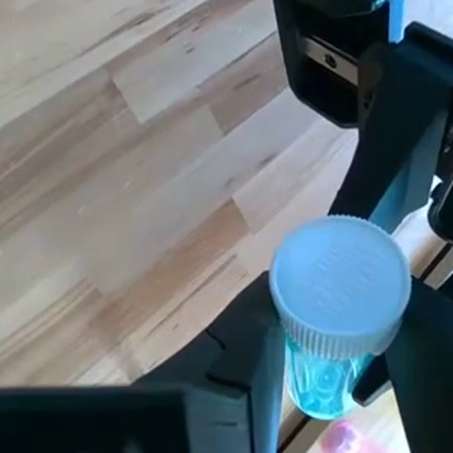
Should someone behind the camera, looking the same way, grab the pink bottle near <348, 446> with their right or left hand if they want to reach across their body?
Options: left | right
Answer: left
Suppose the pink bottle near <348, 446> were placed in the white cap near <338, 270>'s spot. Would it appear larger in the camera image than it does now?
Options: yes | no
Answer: yes
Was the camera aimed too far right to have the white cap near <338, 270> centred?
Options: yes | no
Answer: no
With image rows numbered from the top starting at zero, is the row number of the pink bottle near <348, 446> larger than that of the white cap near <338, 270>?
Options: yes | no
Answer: yes
